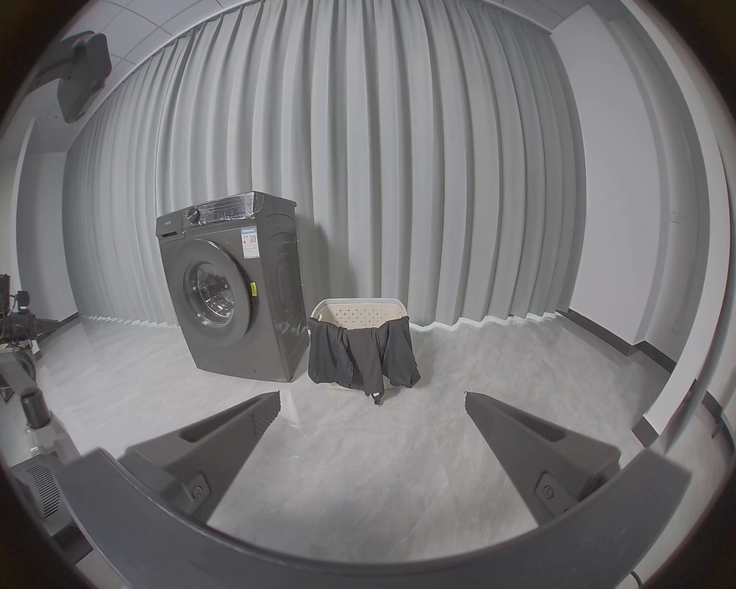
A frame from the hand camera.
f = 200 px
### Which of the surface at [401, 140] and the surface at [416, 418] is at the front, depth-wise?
the surface at [416, 418]

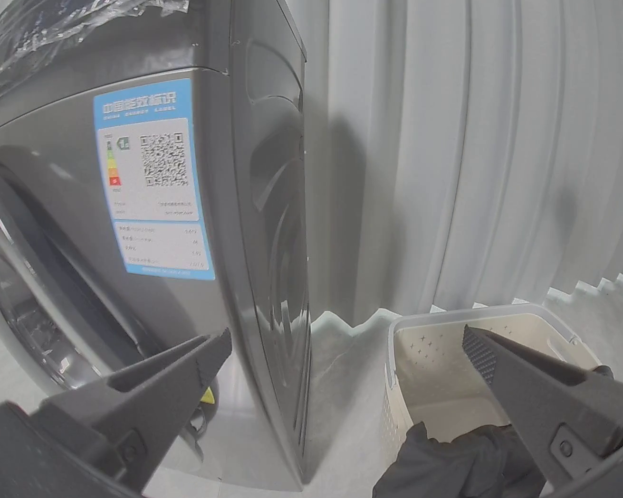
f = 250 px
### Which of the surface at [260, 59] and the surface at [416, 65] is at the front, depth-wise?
the surface at [260, 59]

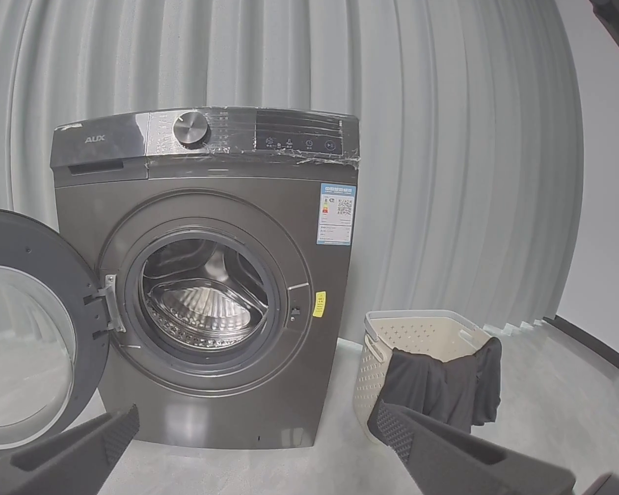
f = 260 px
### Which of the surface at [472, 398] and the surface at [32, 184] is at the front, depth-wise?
the surface at [472, 398]

